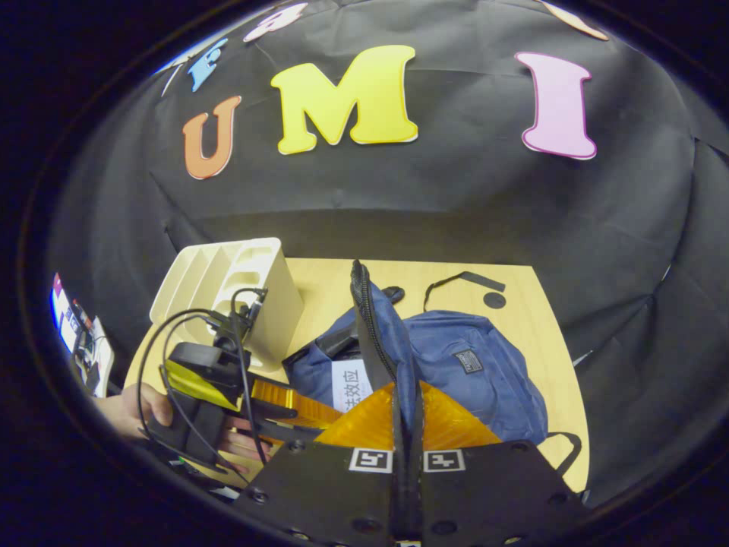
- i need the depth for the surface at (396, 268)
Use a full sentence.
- The distance between the camera and the surface at (396, 268) comes out to 704 mm.
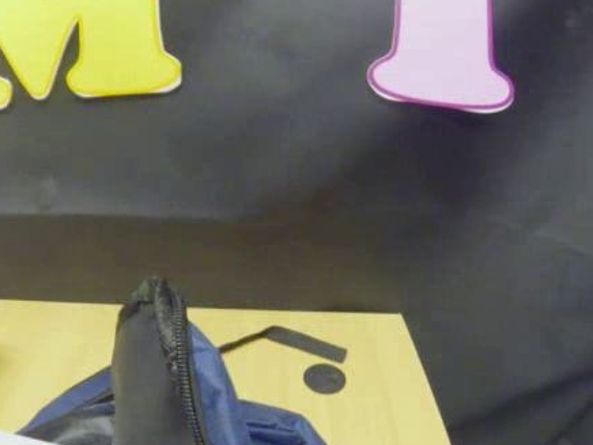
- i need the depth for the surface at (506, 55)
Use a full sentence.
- The distance between the camera and the surface at (506, 55) comes out to 480 mm.
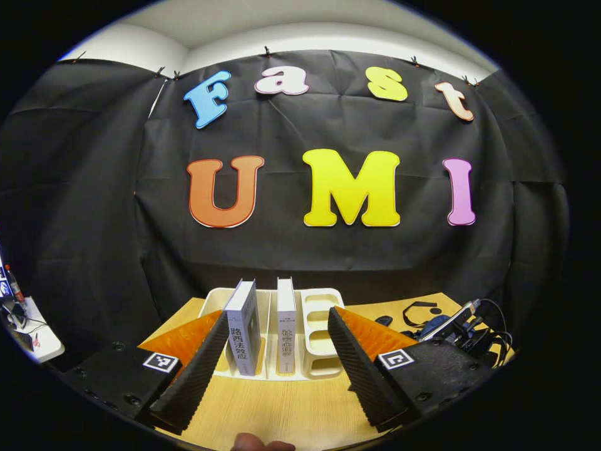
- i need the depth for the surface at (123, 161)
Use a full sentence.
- The distance between the camera and the surface at (123, 161) comes out to 495 mm.
